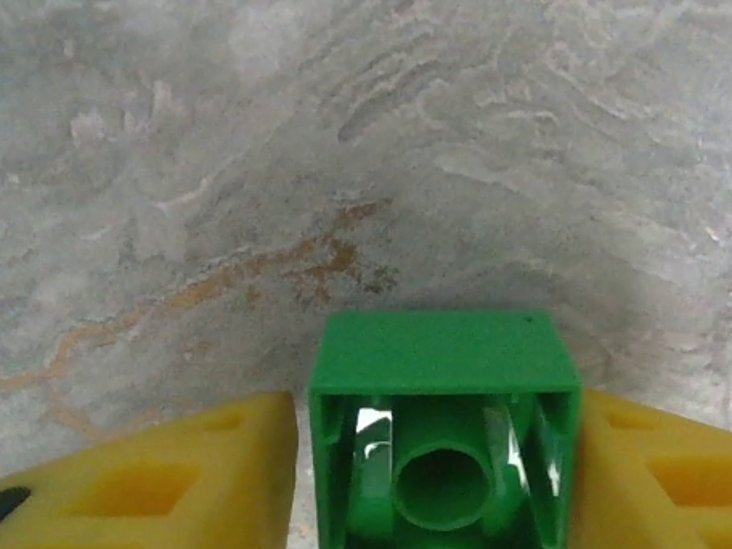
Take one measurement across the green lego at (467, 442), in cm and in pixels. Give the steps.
Real size ≈ 3.2 cm
Endpoints: (313, 442), (575, 442)
Size in the image = 575 − 313 = 262 px
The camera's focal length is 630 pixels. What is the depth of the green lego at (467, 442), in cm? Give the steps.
Distance = focal length × real size / size in the image = 630 × 3.2 / 262 = 7.7 cm
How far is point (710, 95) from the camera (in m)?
0.087
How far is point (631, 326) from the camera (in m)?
0.096
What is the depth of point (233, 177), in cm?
9.0
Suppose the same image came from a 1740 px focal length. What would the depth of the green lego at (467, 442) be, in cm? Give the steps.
Distance = focal length × real size / size in the image = 1740 × 3.2 / 262 = 21.3 cm
